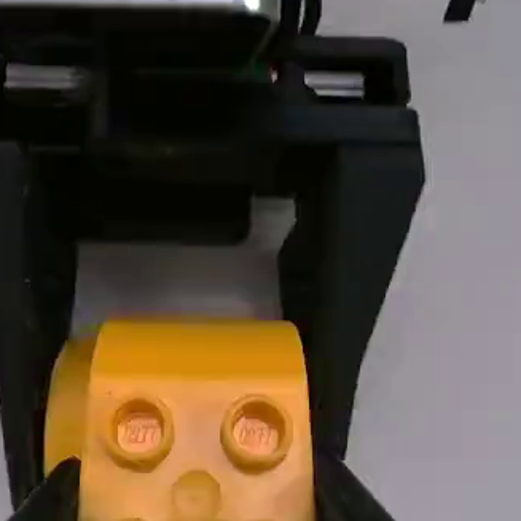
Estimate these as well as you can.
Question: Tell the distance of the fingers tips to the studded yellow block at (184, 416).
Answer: 1.4 cm.

